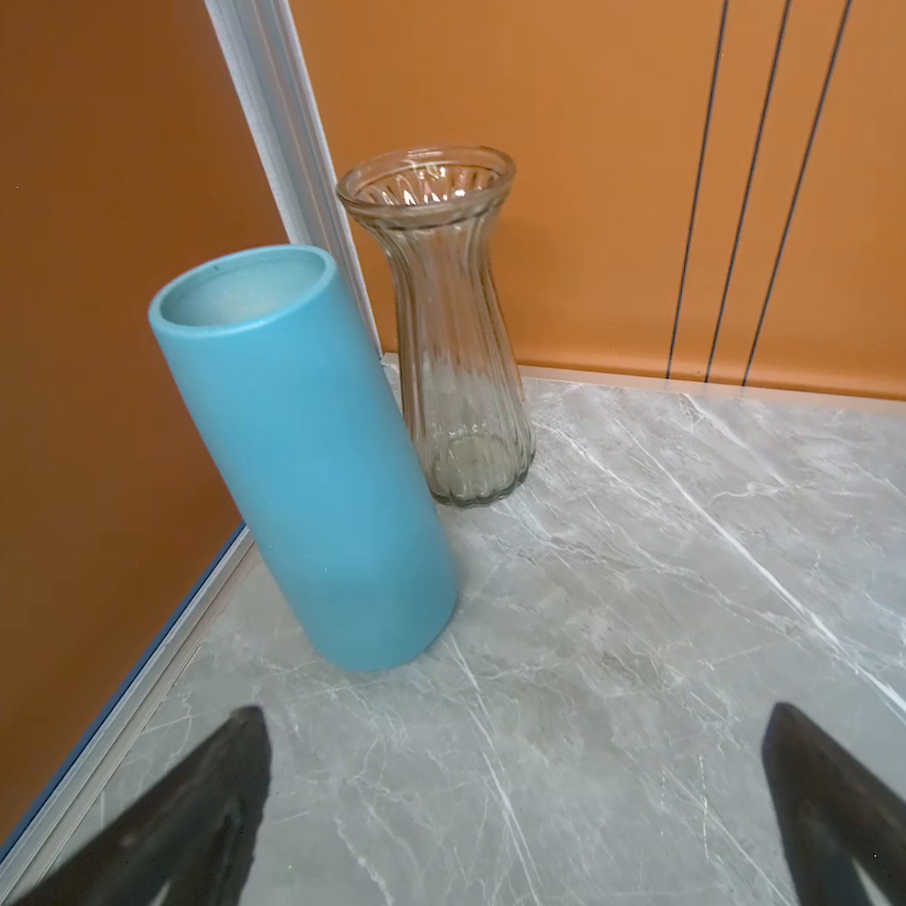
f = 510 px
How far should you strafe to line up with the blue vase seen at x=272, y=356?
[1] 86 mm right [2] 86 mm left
2
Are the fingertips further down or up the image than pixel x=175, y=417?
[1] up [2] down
2
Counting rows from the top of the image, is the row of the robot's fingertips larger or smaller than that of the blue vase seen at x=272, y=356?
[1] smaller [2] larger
2
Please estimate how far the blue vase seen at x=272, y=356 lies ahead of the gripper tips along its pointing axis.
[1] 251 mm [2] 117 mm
2
